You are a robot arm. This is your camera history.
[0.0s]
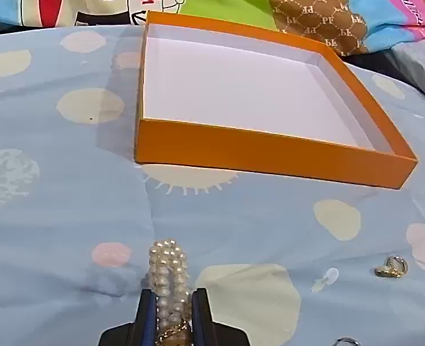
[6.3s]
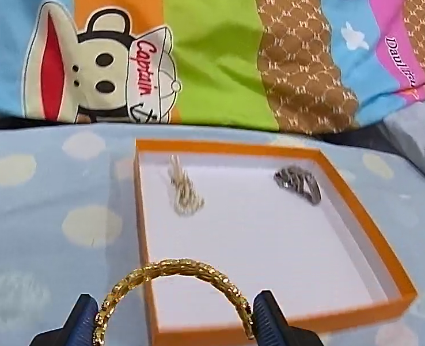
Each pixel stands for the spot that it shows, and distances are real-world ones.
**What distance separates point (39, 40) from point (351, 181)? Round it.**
43 cm.

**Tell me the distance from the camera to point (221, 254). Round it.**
28 cm.

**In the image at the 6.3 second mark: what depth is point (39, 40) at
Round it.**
40 cm.

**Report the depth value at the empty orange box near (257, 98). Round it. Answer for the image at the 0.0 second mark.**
30 cm.

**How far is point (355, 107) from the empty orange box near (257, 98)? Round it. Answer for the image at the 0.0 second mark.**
10 cm.

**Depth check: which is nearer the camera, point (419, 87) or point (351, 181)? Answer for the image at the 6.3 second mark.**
Point (351, 181).

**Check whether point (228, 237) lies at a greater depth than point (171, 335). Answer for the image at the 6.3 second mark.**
Yes.

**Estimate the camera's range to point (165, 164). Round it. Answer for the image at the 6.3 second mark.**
36 cm.

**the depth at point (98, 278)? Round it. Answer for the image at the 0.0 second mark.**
15 cm.

